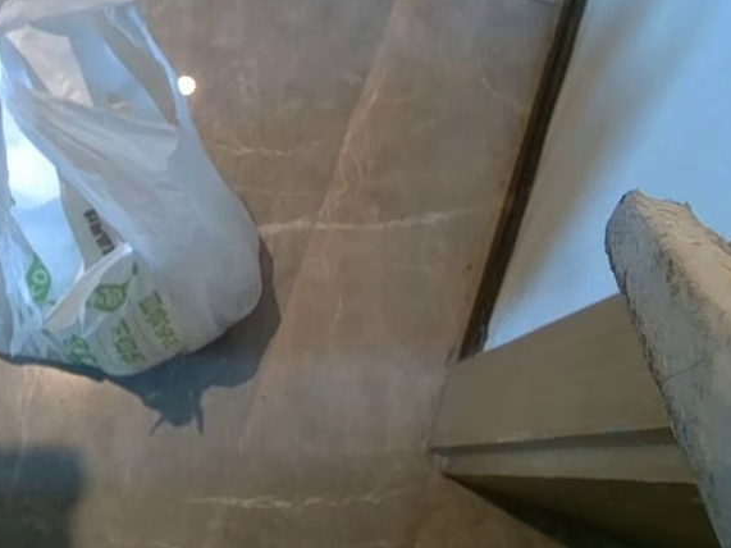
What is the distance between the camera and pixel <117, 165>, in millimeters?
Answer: approx. 416 mm
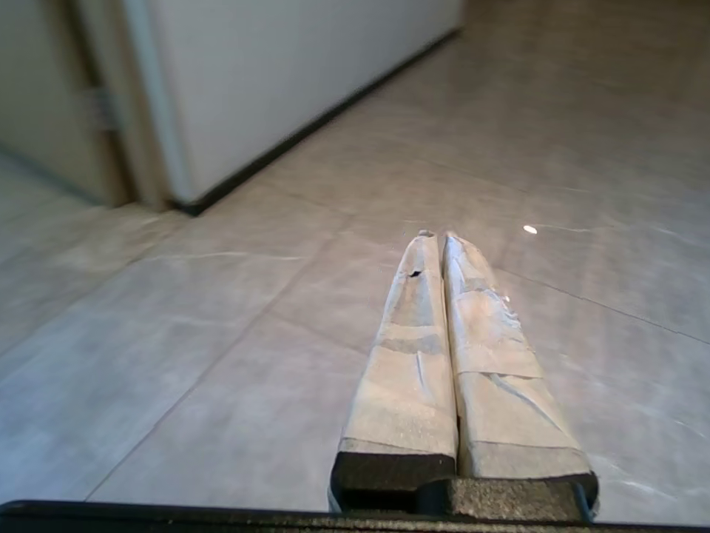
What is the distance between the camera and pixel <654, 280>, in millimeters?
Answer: approx. 1248 mm
